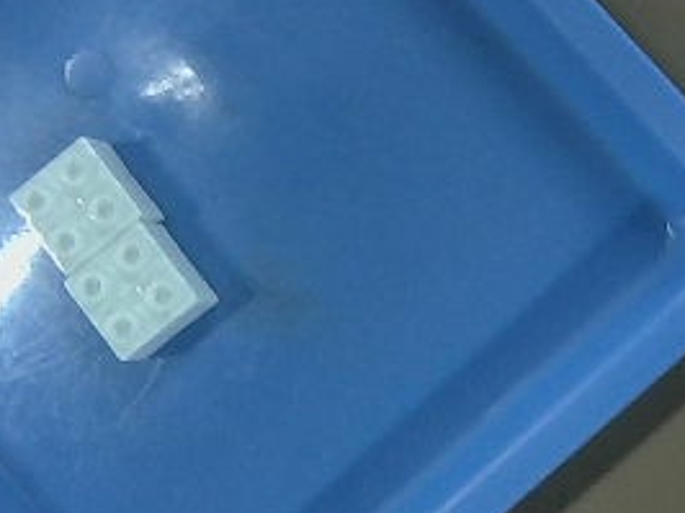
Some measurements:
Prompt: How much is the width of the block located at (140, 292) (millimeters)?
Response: 36 mm.

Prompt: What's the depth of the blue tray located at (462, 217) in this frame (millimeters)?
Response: 385 mm.

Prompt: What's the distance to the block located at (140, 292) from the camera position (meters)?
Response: 0.375 m.

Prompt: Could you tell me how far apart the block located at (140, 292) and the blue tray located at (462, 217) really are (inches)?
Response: 4.1 in.

